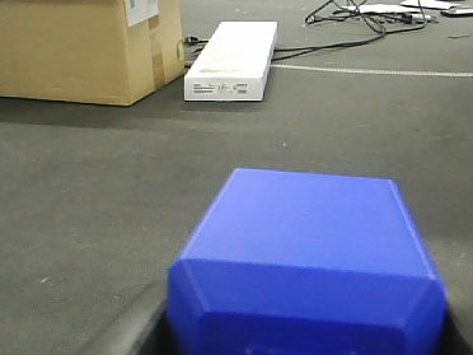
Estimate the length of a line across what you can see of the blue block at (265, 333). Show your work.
Real size ~ 4.2 cm
Edges: (171, 332), (437, 337)
Apparent size = sqrt((437 - 171)**2 + (337 - 332)**2) = 266 px
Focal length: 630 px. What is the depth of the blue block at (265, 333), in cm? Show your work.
Distance from the camera = focal length * real size / apparent size = 630 * 4.2 / 266 = 9.9 cm
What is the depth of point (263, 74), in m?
1.16
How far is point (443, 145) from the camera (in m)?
0.93
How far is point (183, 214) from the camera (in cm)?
71.6
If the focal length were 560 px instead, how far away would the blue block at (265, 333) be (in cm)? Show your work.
Distance from the camera = focal length * real size / apparent size = 560 * 4.2 / 266 = 8.8 cm
